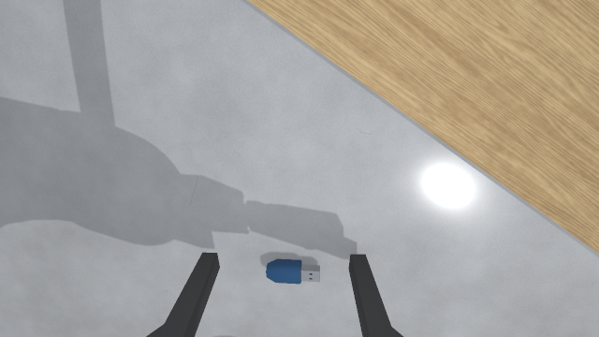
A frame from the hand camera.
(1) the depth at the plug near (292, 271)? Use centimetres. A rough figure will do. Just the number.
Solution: 16
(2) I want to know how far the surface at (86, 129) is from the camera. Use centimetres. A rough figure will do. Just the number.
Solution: 15
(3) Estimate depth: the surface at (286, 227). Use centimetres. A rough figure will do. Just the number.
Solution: 16
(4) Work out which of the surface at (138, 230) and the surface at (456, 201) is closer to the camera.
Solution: surface at (456, 201)
